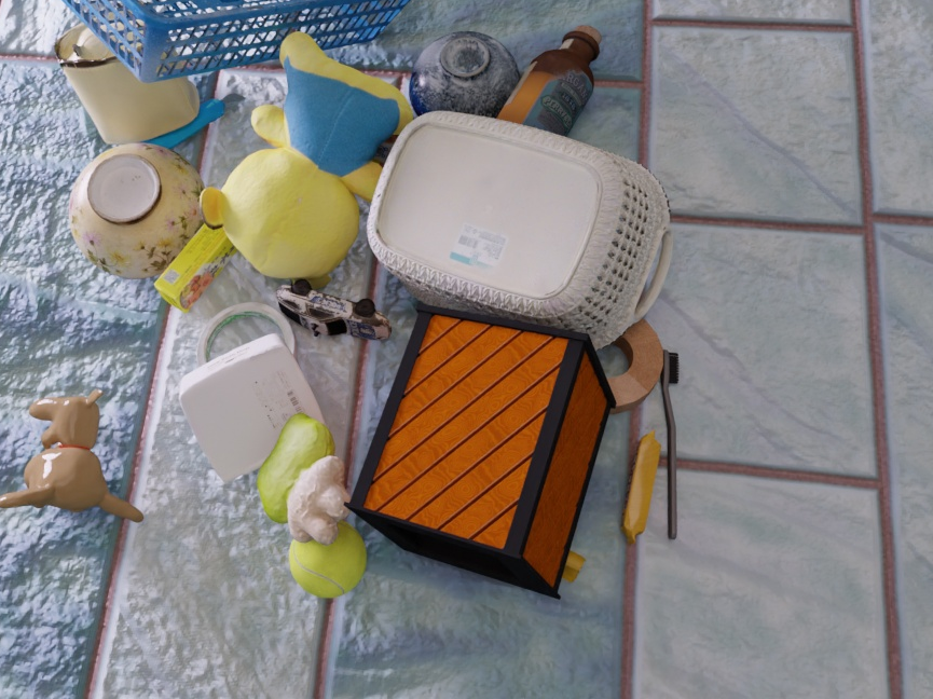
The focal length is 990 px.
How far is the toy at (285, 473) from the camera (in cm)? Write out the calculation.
Endpoints: (324, 423), (264, 512)
Real span ≈ 8.7 cm
Span in the image = √((324 - 264)² + (512 - 423)²) = 107 px
Distance from the camera = focal length · real span / span in the image = 990 · 8.7 / 107 = 80.5 cm
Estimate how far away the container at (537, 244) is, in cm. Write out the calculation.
Endpoints: (375, 188), (669, 265)
Real span ≈ 26.1 cm
Span in the image = √((669 - 375)² + (265 - 188)²) = 304 px
Distance from the camera = focal length · real span / span in the image = 990 · 26.1 / 304 = 85.0 cm
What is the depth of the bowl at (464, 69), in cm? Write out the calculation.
Endpoints: (411, 74), (520, 74)
Real span ≈ 10.9 cm
Span in the image = 520 - 411 = 109 px
Distance from the camera = focal length · real span / span in the image = 990 · 10.9 / 109 = 99.0 cm
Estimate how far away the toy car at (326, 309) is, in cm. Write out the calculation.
Endpoints: (276, 298), (391, 331)
Real span ≈ 11.1 cm
Span in the image = √((391 - 276)² + (331 - 298)²) = 120 px
Distance from the camera = focal length · real span / span in the image = 990 · 11.1 / 120 = 91.6 cm
